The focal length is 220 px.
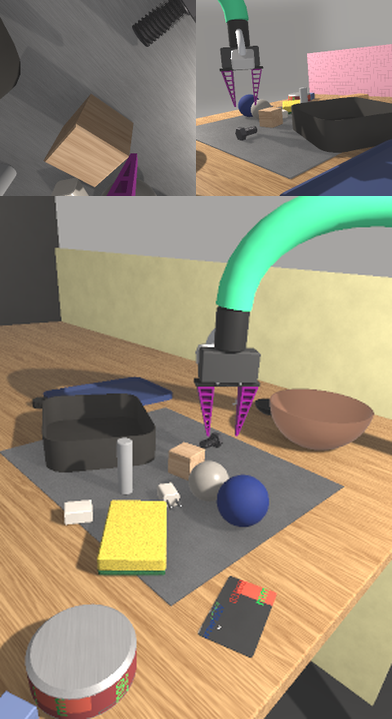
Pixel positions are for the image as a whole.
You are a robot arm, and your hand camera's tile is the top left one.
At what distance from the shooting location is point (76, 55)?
0.16 meters

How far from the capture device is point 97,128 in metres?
0.15

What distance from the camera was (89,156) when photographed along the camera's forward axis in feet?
0.49

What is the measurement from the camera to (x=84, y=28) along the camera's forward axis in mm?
152

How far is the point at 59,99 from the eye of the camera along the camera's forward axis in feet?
0.60

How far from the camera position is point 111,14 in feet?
0.47
